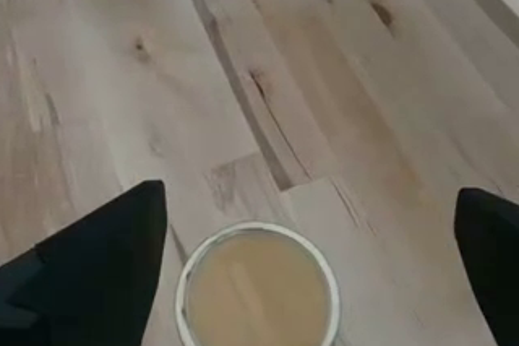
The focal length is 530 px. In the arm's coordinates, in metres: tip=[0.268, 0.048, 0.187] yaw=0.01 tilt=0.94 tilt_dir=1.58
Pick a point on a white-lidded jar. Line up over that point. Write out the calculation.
White-lidded jar: at (257, 276)
Where the gripper would land: (294, 312)
Offset right in the image ≈ -0.014 m
Offset up in the image ≈ 0.012 m
Image right, in the arm's axes = (cos(yaw), sin(yaw)) = (cos(0.01), sin(0.01)) = (1.000, 0.010)
Image up, in the arm's axes = (-sin(yaw), cos(yaw)) = (-0.010, 1.000)
Move = offset right * image right + offset up * image up = -0.014 * (1.000, 0.010) + 0.012 * (-0.010, 1.000) = (-0.014, 0.012) m
Target = tip + move = (0.268, 0.048) + (-0.014, 0.012) = (0.254, 0.060) m
Distance to move = sqrt((-0.014)^2 + 0.012^2) = 0.018 m
Lined up already (within 0.02 m)? 0.018 < 0.02, so yes
